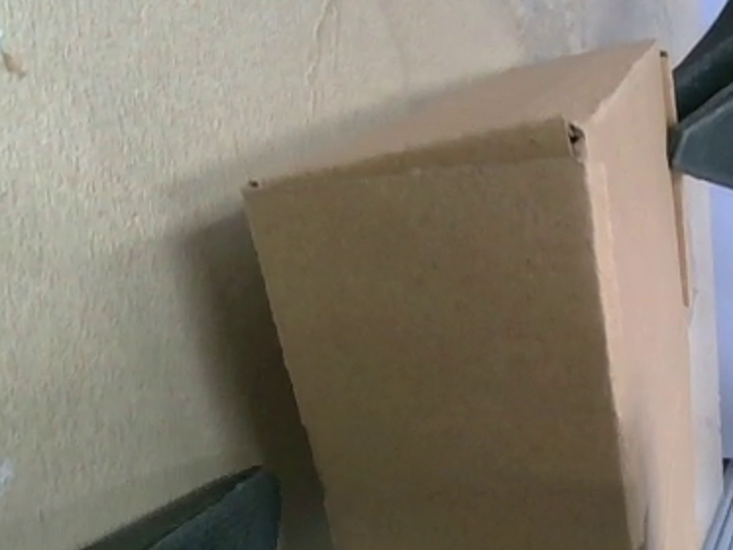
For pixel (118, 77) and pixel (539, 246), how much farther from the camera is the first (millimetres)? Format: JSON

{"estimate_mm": 30}

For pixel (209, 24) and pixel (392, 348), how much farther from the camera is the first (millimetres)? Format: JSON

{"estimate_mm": 33}

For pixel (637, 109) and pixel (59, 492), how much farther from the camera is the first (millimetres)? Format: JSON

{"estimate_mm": 52}

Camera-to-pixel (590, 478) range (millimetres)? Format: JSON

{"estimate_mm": 122}

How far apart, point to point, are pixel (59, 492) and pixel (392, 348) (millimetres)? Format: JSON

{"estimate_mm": 51}

